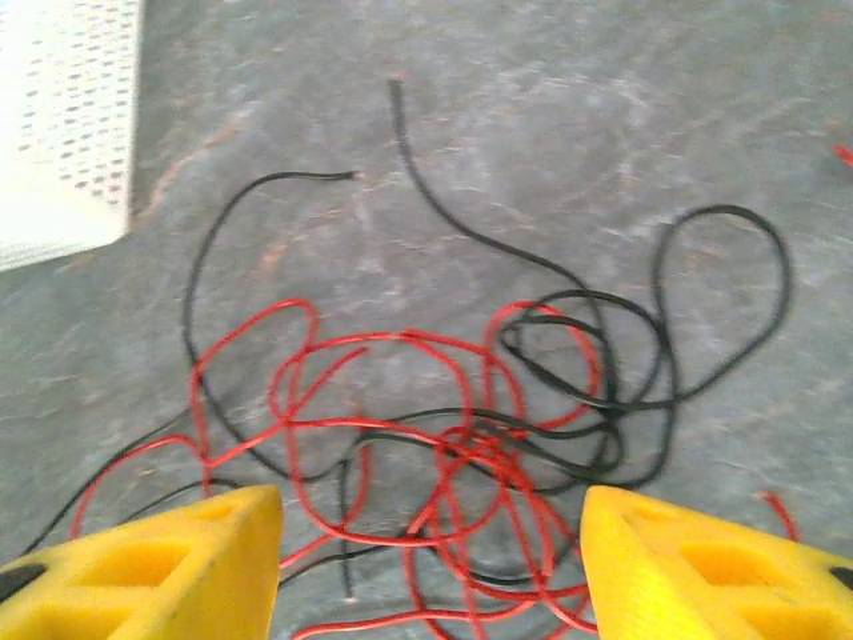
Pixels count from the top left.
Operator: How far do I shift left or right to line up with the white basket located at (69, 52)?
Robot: left: 20.8 cm
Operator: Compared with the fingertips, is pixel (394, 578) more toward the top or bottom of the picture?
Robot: bottom
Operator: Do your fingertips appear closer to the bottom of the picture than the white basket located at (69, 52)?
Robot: yes
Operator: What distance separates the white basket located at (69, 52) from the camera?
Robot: 29.6 cm
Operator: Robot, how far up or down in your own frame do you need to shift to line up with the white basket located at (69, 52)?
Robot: up: 7.9 cm
